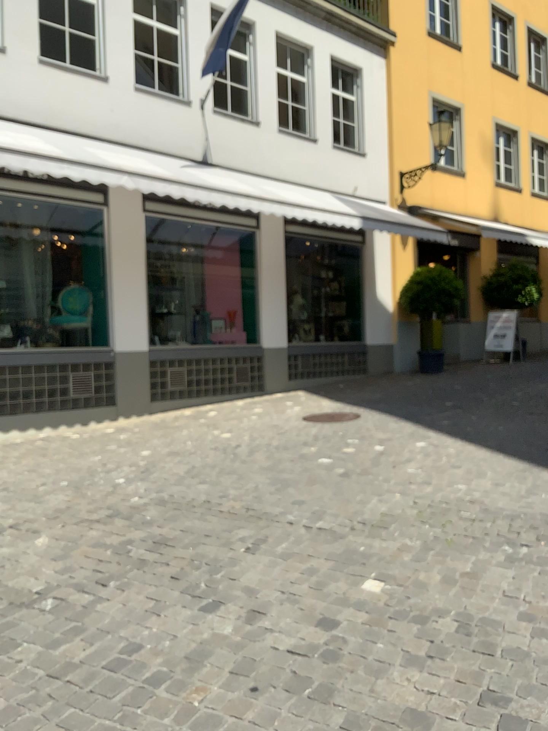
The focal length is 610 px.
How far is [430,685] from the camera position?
2201 millimetres

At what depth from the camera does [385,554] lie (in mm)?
3361

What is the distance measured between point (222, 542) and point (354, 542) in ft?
2.50

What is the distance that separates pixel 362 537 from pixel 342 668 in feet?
4.41

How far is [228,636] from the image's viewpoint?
254cm

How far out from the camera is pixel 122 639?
8.32 ft

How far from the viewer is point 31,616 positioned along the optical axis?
274 cm

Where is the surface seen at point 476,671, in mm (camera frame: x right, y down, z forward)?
(749, 1143, 2275)

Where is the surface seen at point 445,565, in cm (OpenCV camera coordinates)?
(89, 105, 319)

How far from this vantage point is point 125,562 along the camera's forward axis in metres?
3.31

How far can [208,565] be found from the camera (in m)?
3.25

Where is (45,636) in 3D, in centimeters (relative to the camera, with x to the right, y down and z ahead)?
(-96, 115, 257)

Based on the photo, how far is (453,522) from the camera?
3844 millimetres

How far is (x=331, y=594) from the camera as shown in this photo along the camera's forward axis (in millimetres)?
2904
